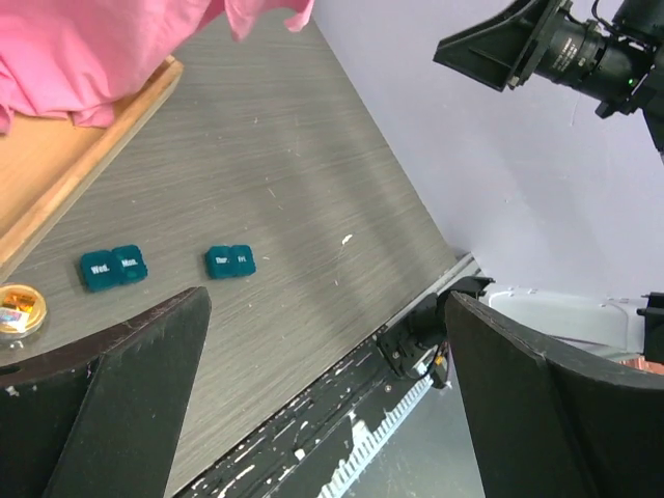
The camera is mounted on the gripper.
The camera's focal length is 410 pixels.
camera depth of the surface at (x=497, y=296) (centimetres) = 57
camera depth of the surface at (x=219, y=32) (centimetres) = 70
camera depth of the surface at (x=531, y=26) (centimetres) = 38
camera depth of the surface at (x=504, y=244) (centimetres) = 87
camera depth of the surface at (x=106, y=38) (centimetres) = 42
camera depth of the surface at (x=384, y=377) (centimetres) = 61
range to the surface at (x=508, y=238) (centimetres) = 86
